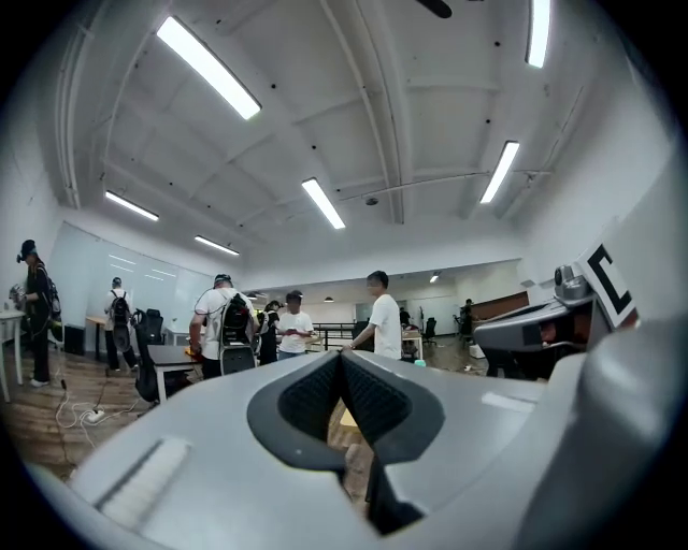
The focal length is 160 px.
Along the camera's viewing axis, point (213, 210) is 346cm out.
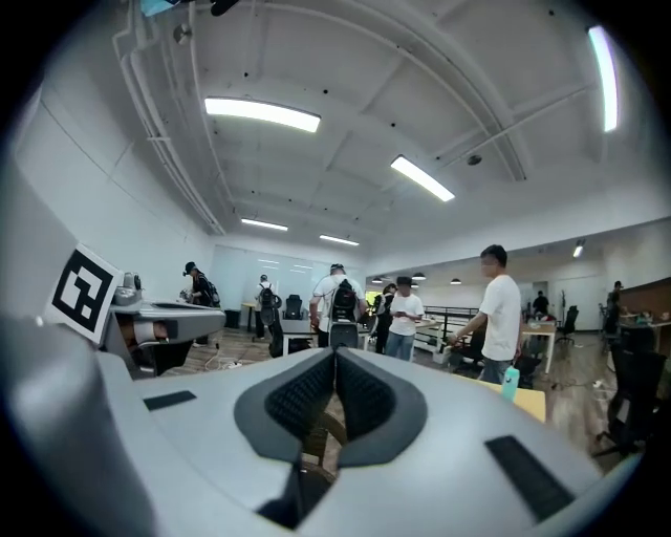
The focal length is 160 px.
Along the camera's viewing axis, point (225, 198) is 374cm out.
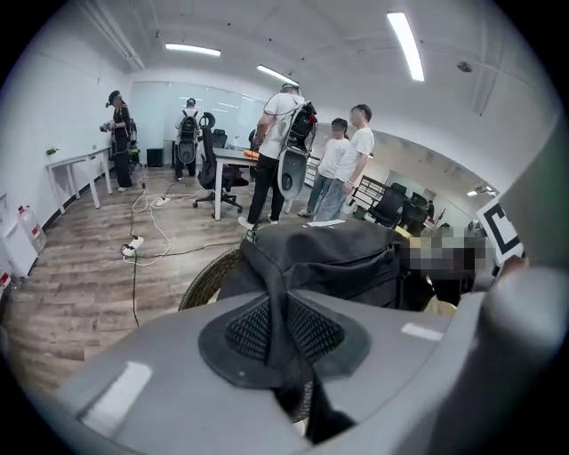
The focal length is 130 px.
Along the camera's viewing axis, point (188, 256) is 103cm out.
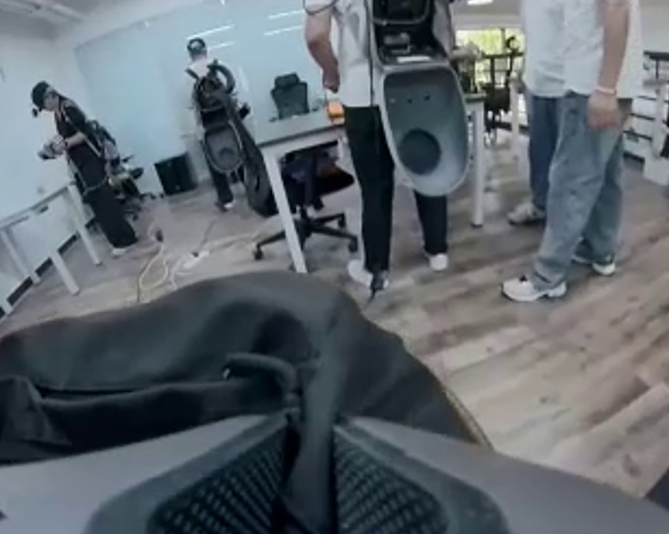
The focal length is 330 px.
Along the camera's viewing axis, point (543, 140) is 149cm out.
